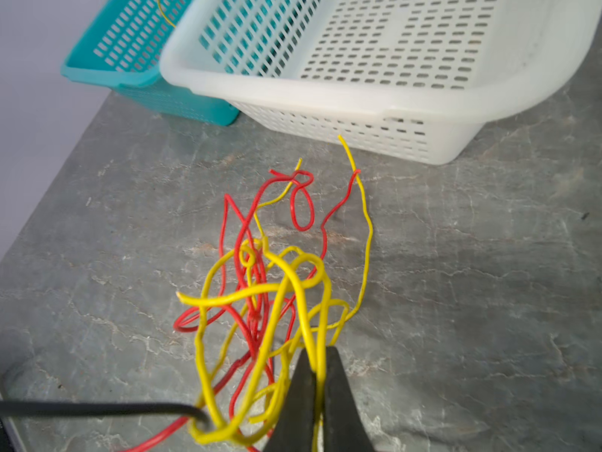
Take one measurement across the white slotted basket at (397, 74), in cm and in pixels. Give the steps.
Real size ≈ 22.8 cm
Edge pixels: (169, 82), (565, 82)
Size in the image = 565 - 169 = 396 px
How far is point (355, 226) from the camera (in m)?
0.210
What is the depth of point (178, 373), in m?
0.227
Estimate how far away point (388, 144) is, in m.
0.185
